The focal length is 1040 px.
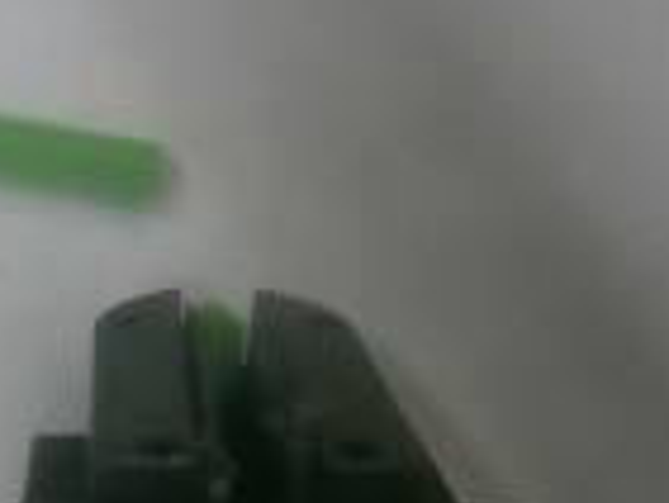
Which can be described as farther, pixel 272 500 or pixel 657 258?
pixel 657 258

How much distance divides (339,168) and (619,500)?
4.7 cm

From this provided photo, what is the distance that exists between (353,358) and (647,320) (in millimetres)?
47

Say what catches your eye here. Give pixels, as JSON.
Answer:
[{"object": "small green plug", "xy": [211, 329]}]

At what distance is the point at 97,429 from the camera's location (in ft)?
0.26

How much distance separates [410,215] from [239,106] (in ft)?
0.07

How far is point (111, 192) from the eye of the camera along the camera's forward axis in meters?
0.11

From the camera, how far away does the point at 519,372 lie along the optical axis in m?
0.12

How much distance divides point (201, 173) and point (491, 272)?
0.03 m

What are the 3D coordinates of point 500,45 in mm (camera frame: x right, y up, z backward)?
(18, 23, -126)

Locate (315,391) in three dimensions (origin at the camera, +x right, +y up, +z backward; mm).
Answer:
(-2, -11, -84)

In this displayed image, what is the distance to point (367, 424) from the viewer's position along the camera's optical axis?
0.08 m

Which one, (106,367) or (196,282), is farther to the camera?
(196,282)

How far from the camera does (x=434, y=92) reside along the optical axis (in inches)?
4.86

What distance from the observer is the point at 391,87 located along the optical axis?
12.2 cm

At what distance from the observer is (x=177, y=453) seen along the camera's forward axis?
7.6 cm

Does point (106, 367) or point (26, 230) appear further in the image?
point (26, 230)

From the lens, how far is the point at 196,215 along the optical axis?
11.5 centimetres
